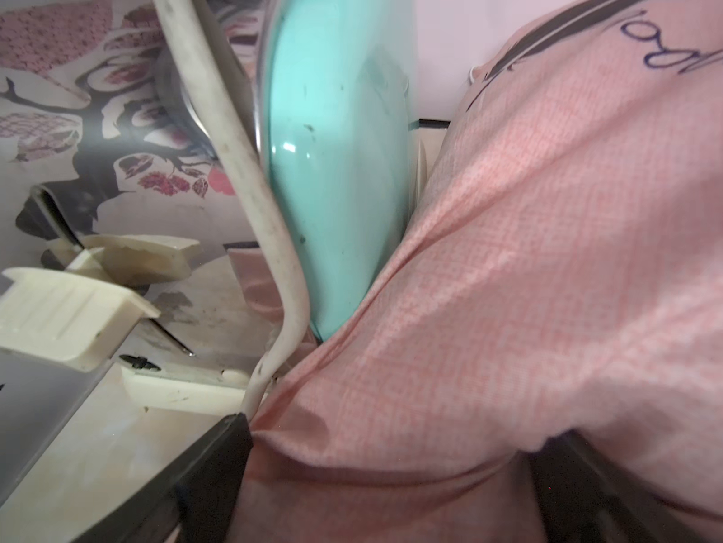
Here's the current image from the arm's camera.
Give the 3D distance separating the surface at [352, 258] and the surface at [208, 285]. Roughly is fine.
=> Around 5 centimeters
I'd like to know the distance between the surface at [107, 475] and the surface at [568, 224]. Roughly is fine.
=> Around 27 centimeters
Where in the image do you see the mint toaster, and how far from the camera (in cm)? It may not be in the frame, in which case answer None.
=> [338, 164], 7 centimeters
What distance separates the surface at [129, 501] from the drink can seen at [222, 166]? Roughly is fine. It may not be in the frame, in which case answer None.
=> None
